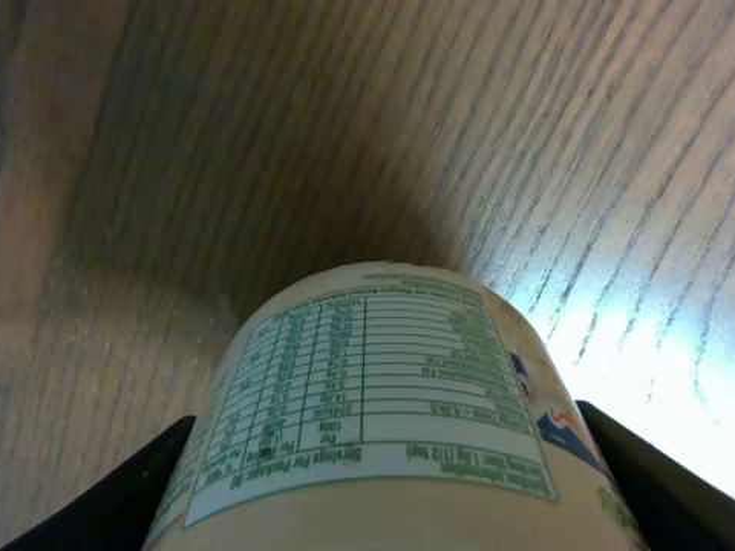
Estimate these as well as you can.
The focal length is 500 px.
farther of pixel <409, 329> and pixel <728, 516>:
pixel <409, 329>
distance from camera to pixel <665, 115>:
0.11 m
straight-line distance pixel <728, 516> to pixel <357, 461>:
0.04 m
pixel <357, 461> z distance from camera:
0.06 m
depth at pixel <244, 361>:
0.09 m
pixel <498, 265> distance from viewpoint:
0.12 m
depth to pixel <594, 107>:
0.11 m
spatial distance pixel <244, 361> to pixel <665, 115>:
0.11 m
